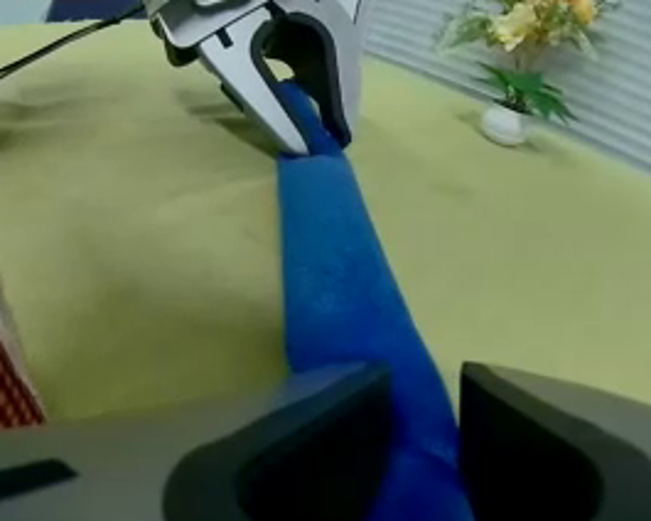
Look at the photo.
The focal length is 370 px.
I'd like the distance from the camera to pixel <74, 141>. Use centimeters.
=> 23.5
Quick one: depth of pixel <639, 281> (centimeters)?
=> 20.3
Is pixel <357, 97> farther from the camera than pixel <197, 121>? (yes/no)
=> No.
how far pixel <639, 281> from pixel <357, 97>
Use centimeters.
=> 23.9
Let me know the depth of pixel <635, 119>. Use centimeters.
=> 38.5
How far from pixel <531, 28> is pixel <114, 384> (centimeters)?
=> 55.0
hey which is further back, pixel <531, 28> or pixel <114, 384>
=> pixel <531, 28>
